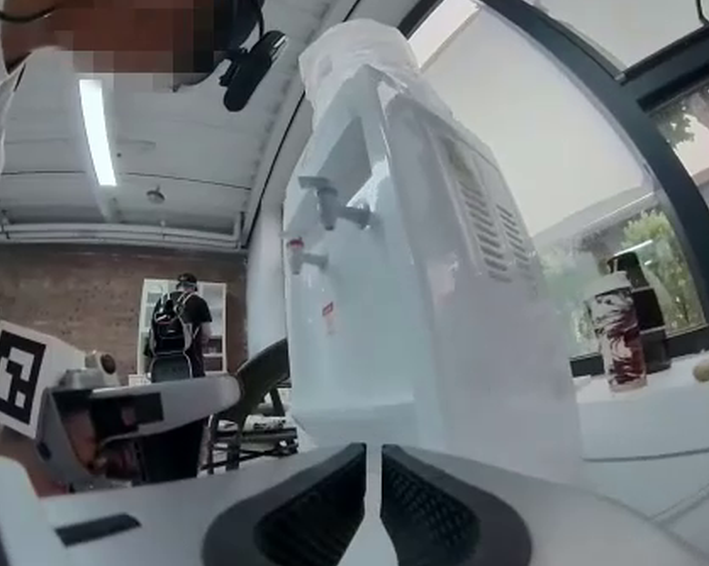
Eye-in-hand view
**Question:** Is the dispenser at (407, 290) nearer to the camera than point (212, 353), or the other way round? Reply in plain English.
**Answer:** Pretty sure it's the dispenser at (407, 290).

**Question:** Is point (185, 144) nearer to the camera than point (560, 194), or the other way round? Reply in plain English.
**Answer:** Pretty sure it's point (560, 194).

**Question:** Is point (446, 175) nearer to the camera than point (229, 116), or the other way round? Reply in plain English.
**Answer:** Pretty sure it's point (446, 175).

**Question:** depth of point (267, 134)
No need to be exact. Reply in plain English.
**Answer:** Looks like 2.4 m.

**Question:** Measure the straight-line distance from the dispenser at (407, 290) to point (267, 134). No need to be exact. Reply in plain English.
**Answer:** I get 2.8 m.

